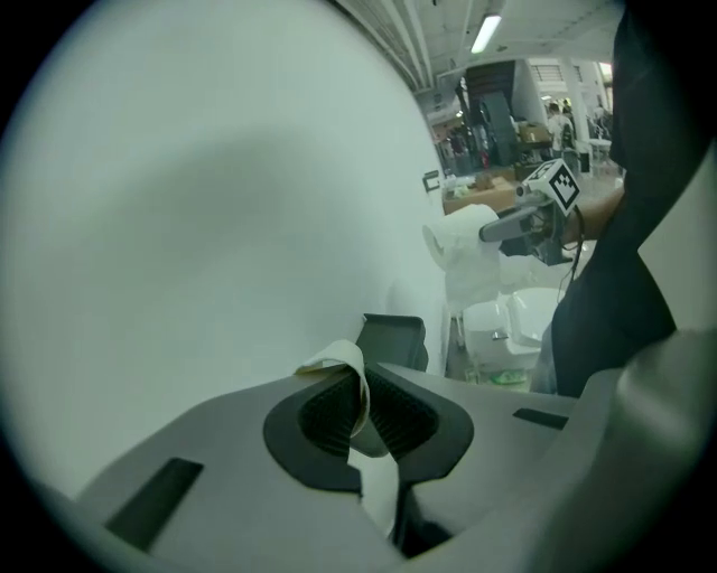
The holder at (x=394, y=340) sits 0.228 meters from the camera.
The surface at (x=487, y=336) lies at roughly 0.603 meters from the camera.
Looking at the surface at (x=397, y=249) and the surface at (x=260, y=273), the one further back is the surface at (x=397, y=249).
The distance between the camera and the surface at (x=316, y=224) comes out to 0.212 meters.
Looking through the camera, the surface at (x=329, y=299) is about 0.224 meters away.
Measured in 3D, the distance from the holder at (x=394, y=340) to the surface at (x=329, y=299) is 0.107 meters.
